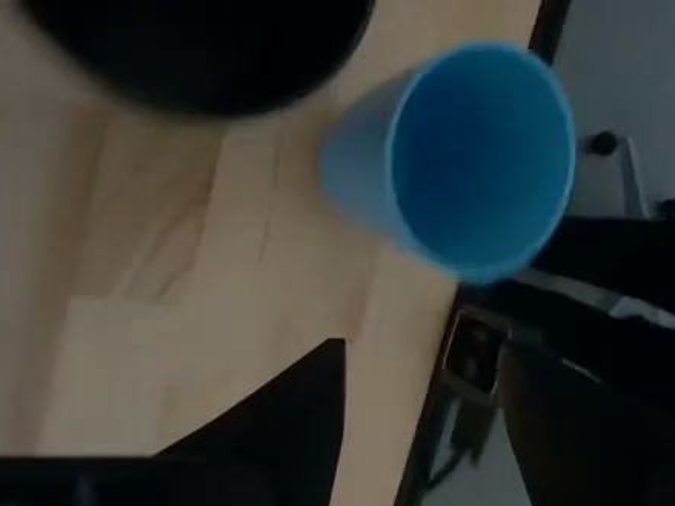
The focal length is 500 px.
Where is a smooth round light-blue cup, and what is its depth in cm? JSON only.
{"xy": [448, 154], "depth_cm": 23.4}
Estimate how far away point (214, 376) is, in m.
0.248
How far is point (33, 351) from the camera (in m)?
0.210
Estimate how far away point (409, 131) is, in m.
0.248
